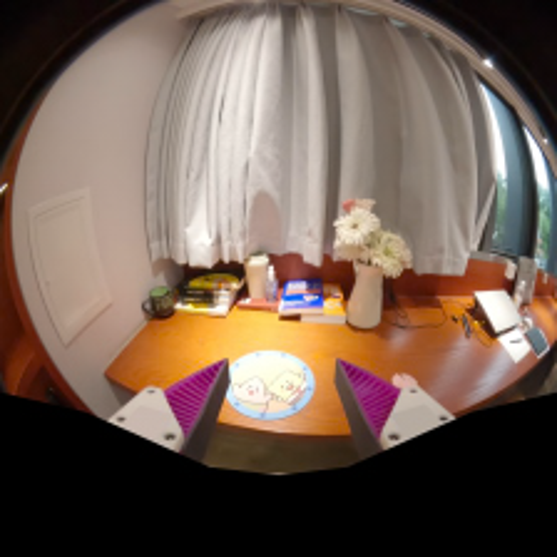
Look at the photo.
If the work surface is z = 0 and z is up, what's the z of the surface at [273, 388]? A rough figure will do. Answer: 0 cm
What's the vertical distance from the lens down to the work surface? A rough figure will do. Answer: 44 cm
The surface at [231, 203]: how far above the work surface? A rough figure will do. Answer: 38 cm
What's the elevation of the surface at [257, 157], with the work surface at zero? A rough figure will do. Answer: 51 cm
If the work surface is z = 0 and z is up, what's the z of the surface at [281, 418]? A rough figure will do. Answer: 0 cm
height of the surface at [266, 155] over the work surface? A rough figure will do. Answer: 52 cm
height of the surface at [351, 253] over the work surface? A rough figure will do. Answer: 25 cm
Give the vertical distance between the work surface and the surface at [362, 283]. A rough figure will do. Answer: 15 cm
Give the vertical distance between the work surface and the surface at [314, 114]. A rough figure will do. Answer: 65 cm
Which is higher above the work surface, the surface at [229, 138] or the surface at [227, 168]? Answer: the surface at [229, 138]
